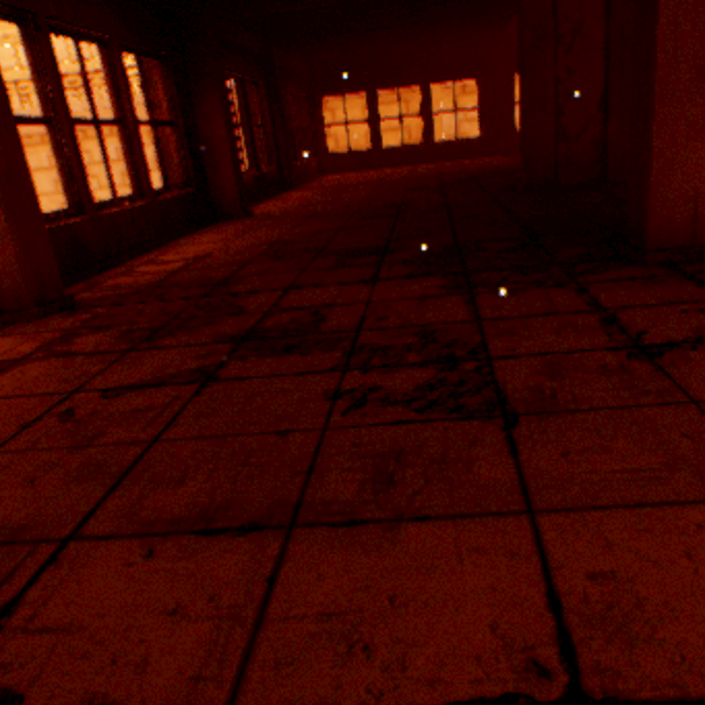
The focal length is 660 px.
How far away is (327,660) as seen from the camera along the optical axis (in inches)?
43.6

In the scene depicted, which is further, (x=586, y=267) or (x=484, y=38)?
(x=484, y=38)

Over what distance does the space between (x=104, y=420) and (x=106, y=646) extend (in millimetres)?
1272

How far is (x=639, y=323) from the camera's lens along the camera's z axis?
8.87ft

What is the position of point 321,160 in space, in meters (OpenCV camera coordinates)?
(-0.78, -5.10, 18.40)

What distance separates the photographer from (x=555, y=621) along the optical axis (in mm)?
1121

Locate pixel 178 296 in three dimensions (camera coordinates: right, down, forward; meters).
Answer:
(-1.12, -0.35, 4.44)

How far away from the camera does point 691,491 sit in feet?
4.80

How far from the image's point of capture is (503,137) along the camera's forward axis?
17.5m

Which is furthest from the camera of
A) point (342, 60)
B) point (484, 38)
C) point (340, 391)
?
point (342, 60)

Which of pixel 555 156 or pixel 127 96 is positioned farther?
pixel 555 156

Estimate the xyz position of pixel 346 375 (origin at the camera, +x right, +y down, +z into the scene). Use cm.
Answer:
(-2, 9, 254)

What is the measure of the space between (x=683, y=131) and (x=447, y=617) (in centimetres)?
331

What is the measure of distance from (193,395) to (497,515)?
4.65ft

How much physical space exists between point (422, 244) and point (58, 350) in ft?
9.52

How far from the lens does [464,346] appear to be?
2.70 m

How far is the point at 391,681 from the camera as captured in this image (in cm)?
104

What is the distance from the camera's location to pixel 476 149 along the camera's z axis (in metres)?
17.9

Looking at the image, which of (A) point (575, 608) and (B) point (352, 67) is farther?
(B) point (352, 67)

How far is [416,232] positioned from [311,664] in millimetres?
5222

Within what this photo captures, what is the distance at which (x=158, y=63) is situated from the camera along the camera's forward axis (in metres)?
8.31

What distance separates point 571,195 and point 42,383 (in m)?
6.19

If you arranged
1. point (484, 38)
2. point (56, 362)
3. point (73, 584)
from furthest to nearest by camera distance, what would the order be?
point (484, 38), point (56, 362), point (73, 584)
